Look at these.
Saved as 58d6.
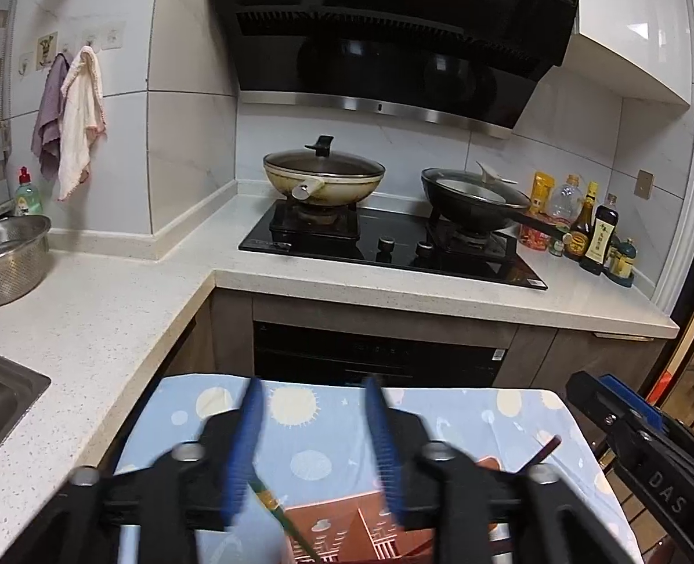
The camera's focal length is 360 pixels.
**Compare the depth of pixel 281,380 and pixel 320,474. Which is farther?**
Pixel 281,380

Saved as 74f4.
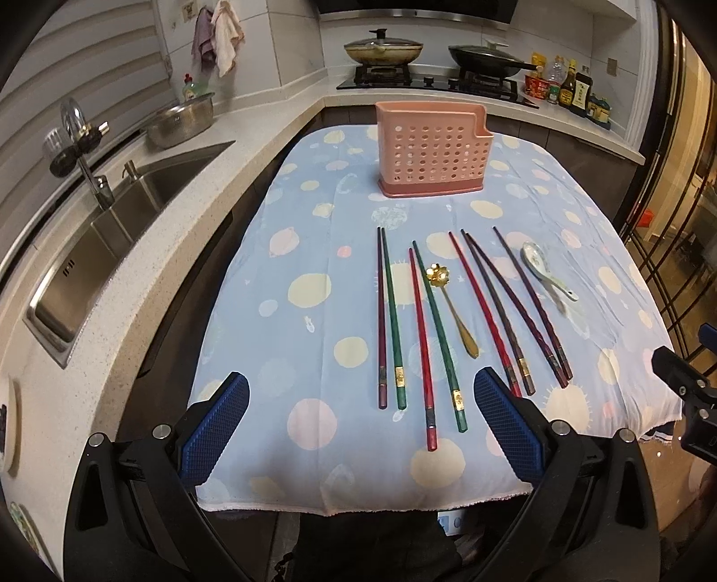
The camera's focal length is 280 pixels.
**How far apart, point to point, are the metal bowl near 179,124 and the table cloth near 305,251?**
~0.69m

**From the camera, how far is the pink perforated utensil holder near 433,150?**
~0.36m

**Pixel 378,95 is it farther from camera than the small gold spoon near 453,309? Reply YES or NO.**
YES

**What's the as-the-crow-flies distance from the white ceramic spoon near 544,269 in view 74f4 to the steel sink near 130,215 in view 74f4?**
~0.94m

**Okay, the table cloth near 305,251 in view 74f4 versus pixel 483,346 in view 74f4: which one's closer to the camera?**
Pixel 483,346 in view 74f4

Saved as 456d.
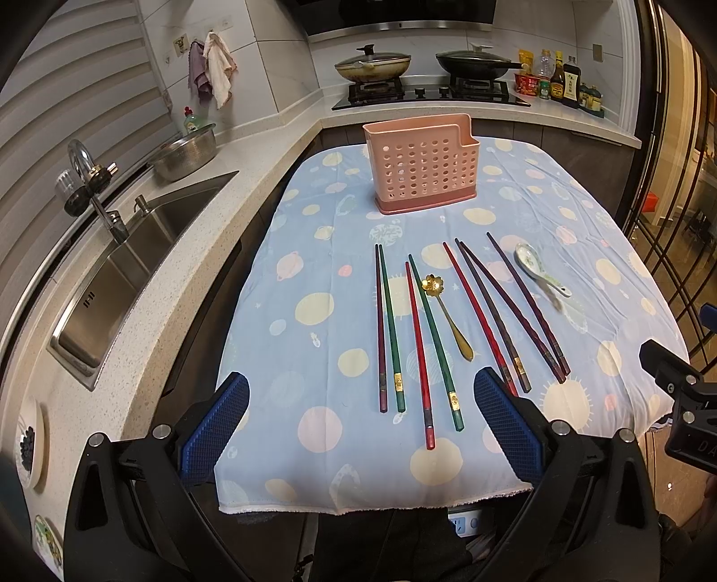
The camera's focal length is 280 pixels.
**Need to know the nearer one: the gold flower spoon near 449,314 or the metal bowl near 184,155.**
The gold flower spoon

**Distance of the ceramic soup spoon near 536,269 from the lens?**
~0.32m

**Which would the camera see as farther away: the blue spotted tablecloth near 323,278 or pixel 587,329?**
The blue spotted tablecloth near 323,278

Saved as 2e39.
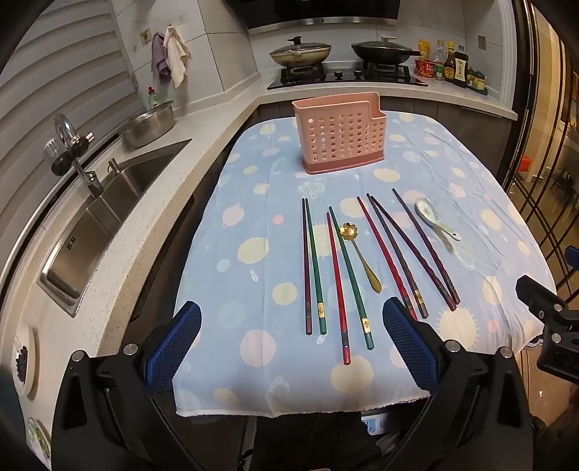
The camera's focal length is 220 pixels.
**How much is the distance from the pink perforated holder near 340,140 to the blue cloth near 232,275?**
~0.32m

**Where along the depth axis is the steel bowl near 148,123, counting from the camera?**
~0.66m

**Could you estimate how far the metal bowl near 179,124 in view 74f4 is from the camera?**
~0.59m

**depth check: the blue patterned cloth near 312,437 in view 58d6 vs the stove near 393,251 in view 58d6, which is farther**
The stove

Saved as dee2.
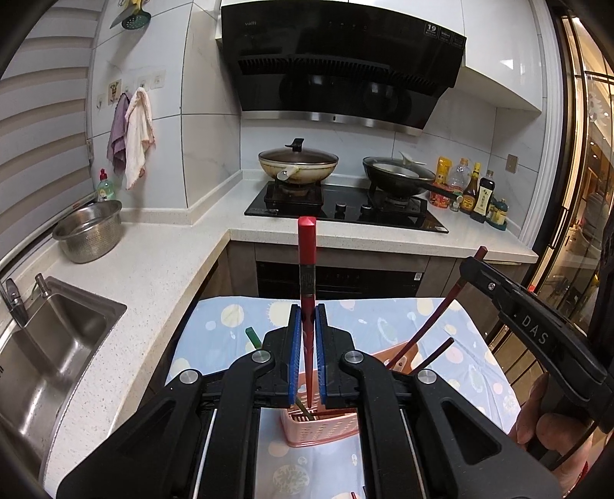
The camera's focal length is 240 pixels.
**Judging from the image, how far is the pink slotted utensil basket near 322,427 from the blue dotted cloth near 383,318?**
~0.33m

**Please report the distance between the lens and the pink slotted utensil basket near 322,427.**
~0.21m

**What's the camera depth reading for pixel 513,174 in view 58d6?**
~1.15m

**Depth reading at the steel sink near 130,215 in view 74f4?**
~0.55m

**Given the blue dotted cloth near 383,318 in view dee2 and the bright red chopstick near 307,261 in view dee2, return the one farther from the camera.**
The blue dotted cloth

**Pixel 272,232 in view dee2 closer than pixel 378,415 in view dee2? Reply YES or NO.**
NO

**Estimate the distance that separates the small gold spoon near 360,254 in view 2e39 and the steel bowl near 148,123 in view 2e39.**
~0.88m

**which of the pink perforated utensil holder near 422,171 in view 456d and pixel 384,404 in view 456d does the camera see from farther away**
The pink perforated utensil holder near 422,171 in view 456d

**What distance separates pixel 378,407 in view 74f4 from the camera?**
~0.23m

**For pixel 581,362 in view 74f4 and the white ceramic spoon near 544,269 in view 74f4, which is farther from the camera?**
The white ceramic spoon near 544,269 in view 74f4

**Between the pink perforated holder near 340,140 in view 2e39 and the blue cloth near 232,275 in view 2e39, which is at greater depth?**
The pink perforated holder

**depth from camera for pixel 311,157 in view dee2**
~0.85m

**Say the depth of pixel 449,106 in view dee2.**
~0.93m

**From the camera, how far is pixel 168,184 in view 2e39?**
~0.42m

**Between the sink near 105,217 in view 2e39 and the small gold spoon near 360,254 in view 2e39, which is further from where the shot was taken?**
The sink

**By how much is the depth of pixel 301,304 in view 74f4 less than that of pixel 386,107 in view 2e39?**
0.46m

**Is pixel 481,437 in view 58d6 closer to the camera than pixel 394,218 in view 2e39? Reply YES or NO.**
NO

